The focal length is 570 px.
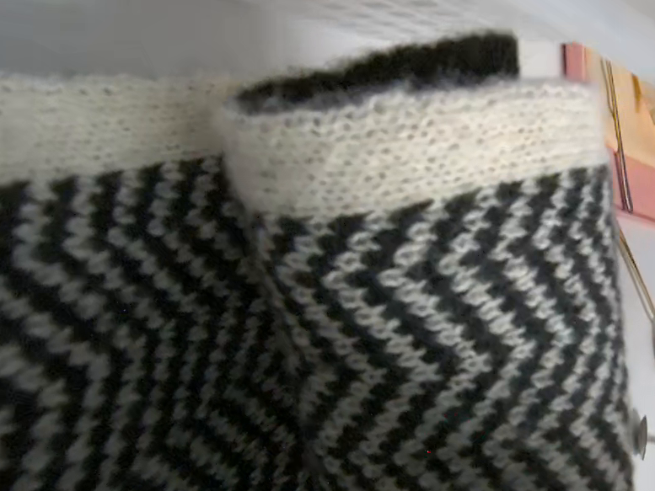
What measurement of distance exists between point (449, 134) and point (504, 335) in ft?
0.100

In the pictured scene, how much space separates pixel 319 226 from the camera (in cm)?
8.8

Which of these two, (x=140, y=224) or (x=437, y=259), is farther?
(x=140, y=224)

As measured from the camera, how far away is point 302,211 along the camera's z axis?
0.088m

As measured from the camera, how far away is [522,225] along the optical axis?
0.283ft

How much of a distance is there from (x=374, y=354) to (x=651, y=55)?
0.119 meters

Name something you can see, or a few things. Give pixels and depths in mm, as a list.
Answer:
- scarf (417, 349): 87 mm

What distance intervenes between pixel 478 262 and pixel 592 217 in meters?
0.023

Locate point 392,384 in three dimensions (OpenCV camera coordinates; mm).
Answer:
(11, 21, 90)

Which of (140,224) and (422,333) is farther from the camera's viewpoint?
(140,224)

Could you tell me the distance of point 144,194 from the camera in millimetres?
108

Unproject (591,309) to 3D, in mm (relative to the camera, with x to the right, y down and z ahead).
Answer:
(45, 10, 91)

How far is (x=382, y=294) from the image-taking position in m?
0.087

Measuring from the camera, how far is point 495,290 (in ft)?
0.282

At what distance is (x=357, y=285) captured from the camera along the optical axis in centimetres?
8.7

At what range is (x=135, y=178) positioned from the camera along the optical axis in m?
0.107

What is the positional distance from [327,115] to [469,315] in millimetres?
35
